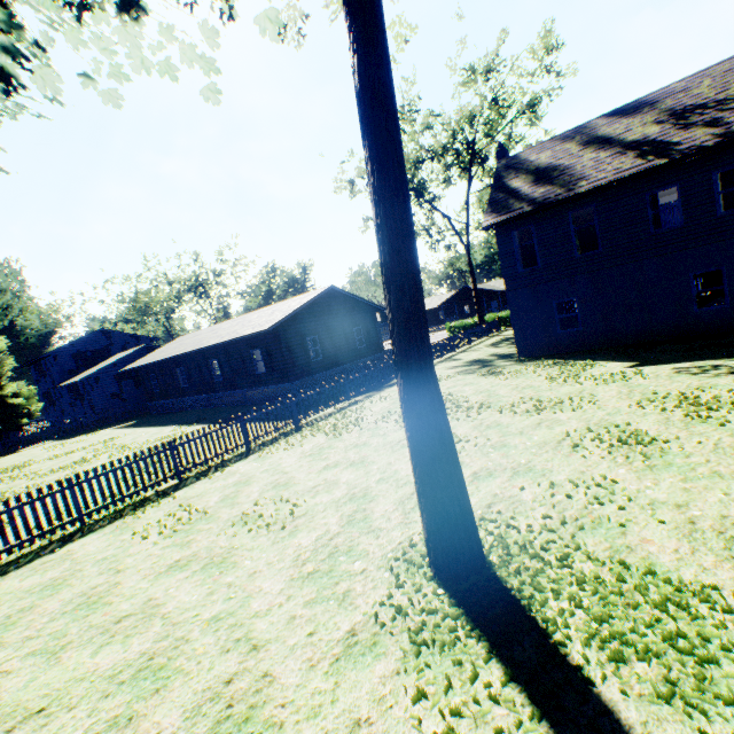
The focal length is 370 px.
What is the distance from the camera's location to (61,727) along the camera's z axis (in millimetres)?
3695

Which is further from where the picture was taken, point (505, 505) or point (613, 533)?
point (505, 505)

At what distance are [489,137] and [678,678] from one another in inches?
1369

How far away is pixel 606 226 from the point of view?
1593cm

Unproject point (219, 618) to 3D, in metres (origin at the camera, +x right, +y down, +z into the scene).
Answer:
(-1.91, 3.26, 4.75)

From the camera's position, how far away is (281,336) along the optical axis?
2203 centimetres

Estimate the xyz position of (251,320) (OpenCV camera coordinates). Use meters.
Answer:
(-8.23, -3.32, 26.20)

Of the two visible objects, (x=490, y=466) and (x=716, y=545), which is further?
(x=490, y=466)

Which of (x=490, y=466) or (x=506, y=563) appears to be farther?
(x=490, y=466)

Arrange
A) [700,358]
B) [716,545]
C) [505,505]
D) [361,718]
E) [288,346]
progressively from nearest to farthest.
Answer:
[361,718] < [716,545] < [505,505] < [700,358] < [288,346]

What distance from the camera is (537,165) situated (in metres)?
19.5

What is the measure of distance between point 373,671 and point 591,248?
61.2 ft

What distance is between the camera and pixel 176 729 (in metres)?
3.40

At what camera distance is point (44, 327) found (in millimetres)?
76812

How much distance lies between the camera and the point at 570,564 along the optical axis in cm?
425

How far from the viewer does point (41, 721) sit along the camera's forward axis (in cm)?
381

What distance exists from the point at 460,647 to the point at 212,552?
15.5ft

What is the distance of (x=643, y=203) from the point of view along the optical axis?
15.1 metres

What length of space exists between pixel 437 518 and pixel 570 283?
16.5 meters

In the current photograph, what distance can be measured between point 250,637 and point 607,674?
3650mm

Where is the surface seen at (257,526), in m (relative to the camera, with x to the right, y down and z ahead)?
(-2.08, 3.04, 6.98)

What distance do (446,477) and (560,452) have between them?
418 centimetres

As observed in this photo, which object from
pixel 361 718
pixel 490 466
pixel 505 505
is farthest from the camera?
pixel 490 466
